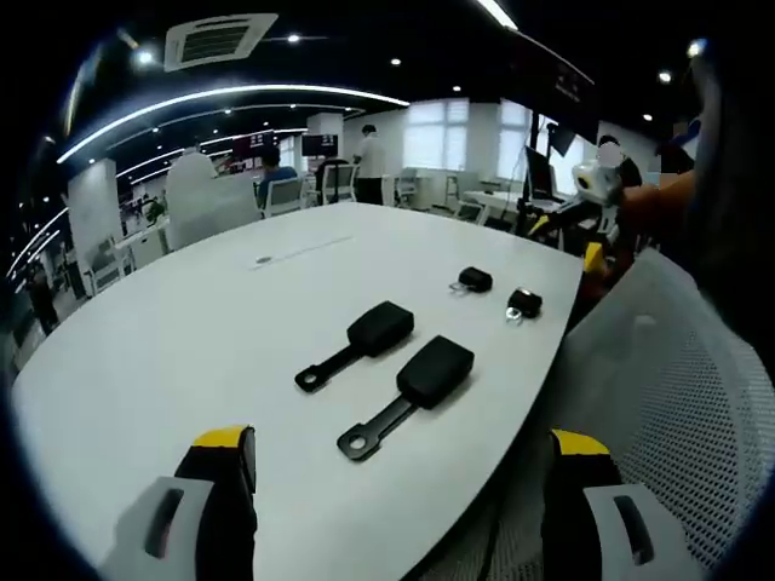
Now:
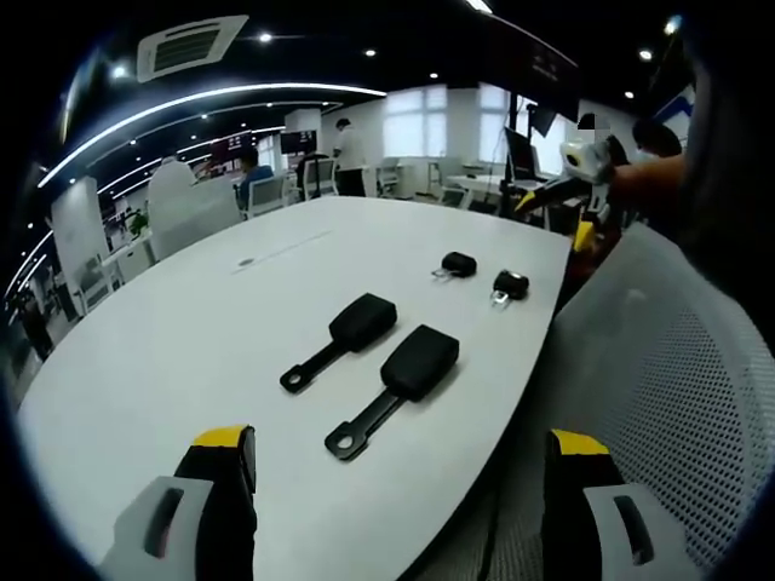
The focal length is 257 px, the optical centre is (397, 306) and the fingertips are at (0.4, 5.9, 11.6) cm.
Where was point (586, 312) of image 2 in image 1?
[596, 335]
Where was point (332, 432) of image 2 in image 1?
[345, 433]
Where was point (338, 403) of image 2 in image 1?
[352, 405]
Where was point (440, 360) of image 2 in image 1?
[454, 370]
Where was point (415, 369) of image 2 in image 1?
[429, 377]
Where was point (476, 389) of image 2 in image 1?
[487, 400]
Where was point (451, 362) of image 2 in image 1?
[464, 373]
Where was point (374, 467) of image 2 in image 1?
[385, 469]
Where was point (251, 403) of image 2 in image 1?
[263, 401]
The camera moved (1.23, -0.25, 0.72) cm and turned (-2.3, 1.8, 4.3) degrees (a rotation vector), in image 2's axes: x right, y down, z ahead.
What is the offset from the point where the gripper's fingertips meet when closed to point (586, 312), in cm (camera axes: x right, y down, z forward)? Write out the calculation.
In image 1: (596, 335)
Lens distortion: too large to triangulate
Depth by eye ≈ 24.7 cm
Right of the camera ≈ 22.6 cm
Down from the camera ≈ 0.8 cm
Offset = (right, down, depth) − fingertips = (22.6, 0.8, 24.7) − (0.4, 5.9, 11.6) = (22.2, -5.1, 13.1) cm
Between the fingers? no
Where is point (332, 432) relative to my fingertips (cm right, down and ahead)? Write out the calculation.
In image 1: (345, 433)
Lens distortion: too large to triangulate
Depth by eye ≈ 19.6 cm
Right of the camera ≈ -5.6 cm
Down from the camera ≈ 10.8 cm
Offset = (right, down, depth) − fingertips = (-5.6, 10.8, 19.6) − (0.4, 5.9, 11.6) = (-6.0, 4.9, 8.0) cm
Between the fingers? no
